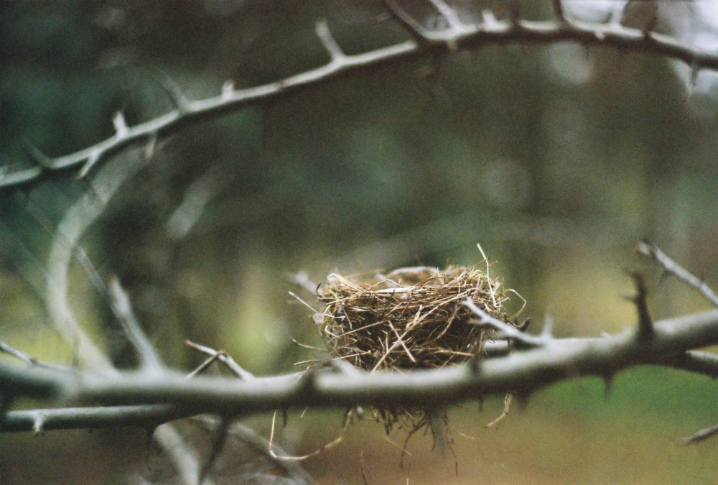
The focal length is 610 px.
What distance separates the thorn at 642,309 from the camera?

roughly 296 millimeters

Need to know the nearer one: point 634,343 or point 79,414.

point 634,343

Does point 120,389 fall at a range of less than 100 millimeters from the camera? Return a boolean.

false

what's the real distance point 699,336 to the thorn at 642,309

roughly 42 millimeters

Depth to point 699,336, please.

roughly 311 millimeters

